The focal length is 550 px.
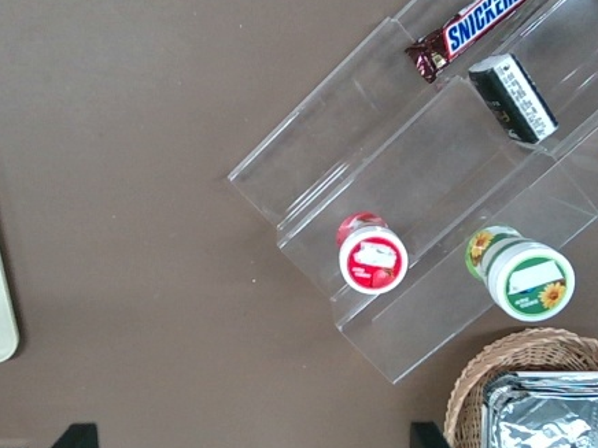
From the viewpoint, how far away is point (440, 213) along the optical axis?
59.4cm

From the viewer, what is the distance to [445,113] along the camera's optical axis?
57.2 cm

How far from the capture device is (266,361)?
25.20 inches

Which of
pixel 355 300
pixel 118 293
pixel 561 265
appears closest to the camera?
pixel 561 265

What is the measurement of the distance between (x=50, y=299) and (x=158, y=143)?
0.229 meters

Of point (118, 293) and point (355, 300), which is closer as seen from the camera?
point (355, 300)

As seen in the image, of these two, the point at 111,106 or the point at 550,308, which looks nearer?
the point at 550,308

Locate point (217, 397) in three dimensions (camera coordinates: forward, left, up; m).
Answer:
(0.653, 0.099, -0.212)

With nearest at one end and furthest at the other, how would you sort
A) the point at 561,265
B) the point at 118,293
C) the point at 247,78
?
the point at 561,265 → the point at 247,78 → the point at 118,293

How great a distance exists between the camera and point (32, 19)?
56.0 centimetres

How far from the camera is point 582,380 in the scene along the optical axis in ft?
1.925

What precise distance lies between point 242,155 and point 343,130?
111mm

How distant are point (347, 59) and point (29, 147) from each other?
35.2cm

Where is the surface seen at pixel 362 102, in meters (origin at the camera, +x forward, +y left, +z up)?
(0.567, -0.066, 0.126)

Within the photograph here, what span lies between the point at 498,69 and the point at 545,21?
0.168 metres

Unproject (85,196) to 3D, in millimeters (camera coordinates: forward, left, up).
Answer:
(601, 236, 30)

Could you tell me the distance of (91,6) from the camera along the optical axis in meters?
0.555

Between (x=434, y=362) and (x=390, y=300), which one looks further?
(x=434, y=362)

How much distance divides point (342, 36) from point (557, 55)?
0.703ft

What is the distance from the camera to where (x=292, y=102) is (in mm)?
570

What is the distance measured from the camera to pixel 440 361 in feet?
2.101

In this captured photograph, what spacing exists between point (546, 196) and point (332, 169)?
209 millimetres

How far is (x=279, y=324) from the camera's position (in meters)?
0.629
